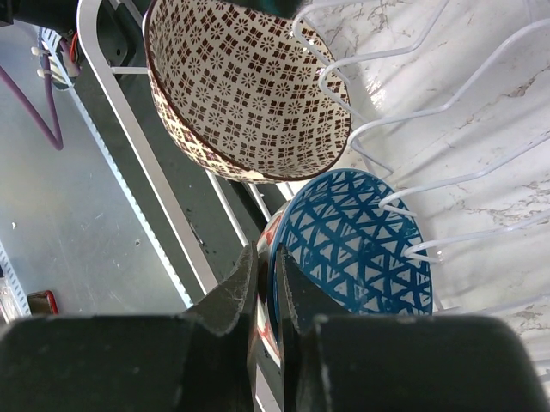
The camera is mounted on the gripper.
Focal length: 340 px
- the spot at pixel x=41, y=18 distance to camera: 0.321 m
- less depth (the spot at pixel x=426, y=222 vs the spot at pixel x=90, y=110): The spot at pixel x=426, y=222
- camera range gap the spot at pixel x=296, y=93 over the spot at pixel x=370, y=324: 0.180 m
